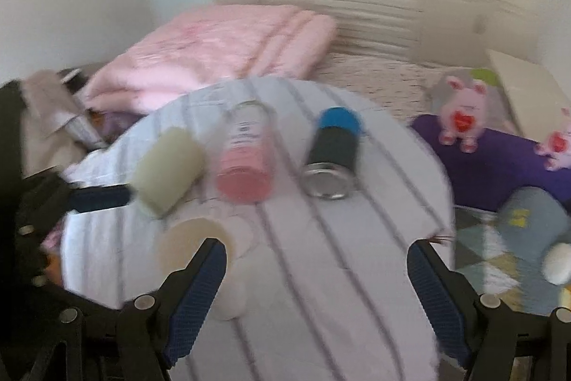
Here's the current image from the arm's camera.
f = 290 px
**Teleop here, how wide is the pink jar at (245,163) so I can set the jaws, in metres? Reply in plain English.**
For the pink jar at (245,163), the width is 0.062 metres.

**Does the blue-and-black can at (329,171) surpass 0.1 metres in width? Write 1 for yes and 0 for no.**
0

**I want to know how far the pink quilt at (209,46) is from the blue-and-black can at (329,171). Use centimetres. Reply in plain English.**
The actual distance between the pink quilt at (209,46) and the blue-and-black can at (329,171) is close to 105.5 centimetres.

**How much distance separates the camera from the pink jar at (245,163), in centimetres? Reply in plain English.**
The pink jar at (245,163) appears at a camera distance of 31.5 centimetres.

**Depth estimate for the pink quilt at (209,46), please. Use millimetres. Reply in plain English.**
In this image, the depth of the pink quilt at (209,46) is roughly 1104 millimetres.

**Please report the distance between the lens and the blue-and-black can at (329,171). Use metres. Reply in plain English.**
From where the picture was taken, the blue-and-black can at (329,171) is about 0.317 metres away.

